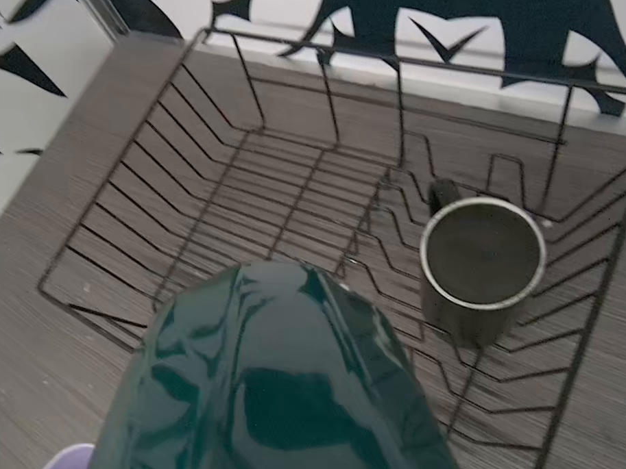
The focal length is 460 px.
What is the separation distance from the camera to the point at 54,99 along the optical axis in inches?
29.63

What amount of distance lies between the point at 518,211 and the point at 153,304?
1.307ft

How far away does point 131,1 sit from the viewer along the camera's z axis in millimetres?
733

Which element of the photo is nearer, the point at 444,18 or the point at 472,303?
the point at 472,303

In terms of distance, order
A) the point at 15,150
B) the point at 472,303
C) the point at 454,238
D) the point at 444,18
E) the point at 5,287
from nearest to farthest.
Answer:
the point at 472,303 → the point at 454,238 → the point at 444,18 → the point at 5,287 → the point at 15,150

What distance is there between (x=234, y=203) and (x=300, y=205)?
87 mm

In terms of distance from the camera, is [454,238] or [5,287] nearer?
[454,238]

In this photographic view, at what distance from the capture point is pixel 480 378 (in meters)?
0.410

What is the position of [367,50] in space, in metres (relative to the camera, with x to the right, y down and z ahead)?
(0.062, -0.203, 0.582)

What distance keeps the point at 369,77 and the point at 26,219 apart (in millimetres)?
524

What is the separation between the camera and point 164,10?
714mm

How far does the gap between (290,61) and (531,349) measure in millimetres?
459

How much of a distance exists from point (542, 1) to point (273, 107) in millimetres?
316

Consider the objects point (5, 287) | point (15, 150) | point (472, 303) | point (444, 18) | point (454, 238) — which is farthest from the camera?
point (15, 150)

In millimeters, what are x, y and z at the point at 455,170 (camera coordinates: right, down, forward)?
(150, -61, 515)

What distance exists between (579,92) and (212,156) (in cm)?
41.9

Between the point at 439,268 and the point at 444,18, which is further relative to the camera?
the point at 444,18

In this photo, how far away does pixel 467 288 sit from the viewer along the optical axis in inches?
12.72

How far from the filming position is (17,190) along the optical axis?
69.4 cm

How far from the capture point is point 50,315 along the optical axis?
56.8 cm

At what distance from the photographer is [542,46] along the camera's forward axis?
1.573ft

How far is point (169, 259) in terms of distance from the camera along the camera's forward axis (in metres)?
0.558

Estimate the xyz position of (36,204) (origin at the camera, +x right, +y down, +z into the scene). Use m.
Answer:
(-0.416, -0.040, 0.671)
